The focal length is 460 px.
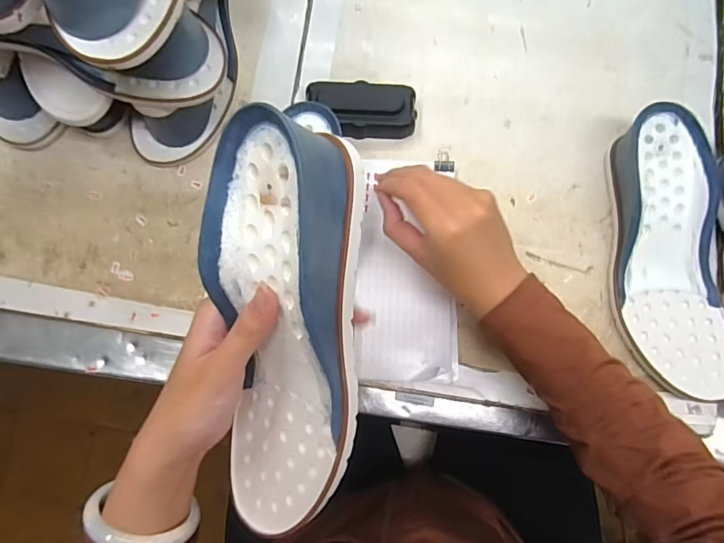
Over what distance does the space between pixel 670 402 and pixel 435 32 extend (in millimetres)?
429

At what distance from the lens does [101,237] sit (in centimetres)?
43.9

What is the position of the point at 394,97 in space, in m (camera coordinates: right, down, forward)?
(0.031, -0.167, 0.449)

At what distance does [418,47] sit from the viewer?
1.612 feet

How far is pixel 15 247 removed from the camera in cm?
43.3

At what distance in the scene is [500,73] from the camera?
0.484 m

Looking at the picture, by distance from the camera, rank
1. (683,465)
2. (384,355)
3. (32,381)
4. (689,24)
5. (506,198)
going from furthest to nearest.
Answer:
(32,381) > (689,24) > (506,198) > (384,355) > (683,465)

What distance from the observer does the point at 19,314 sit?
43.9 cm

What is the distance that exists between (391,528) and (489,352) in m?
0.171

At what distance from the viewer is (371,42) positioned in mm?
490

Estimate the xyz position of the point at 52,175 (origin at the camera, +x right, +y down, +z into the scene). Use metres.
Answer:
(-0.305, -0.095, 0.446)

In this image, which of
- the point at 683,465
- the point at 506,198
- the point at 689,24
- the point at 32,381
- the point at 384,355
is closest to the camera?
the point at 683,465

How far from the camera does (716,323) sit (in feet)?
1.412

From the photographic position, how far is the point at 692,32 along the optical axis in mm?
501

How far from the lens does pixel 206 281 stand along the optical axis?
9.82 inches

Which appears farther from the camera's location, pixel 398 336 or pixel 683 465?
pixel 398 336

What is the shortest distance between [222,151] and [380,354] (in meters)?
0.242

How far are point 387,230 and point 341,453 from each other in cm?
17.7

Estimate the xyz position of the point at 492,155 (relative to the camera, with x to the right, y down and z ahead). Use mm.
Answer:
(129, -116, 467)

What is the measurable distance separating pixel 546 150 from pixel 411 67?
0.529ft

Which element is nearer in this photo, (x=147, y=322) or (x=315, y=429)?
(x=315, y=429)

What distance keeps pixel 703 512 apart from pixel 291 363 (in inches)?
11.40

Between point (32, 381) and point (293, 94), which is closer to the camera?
point (293, 94)
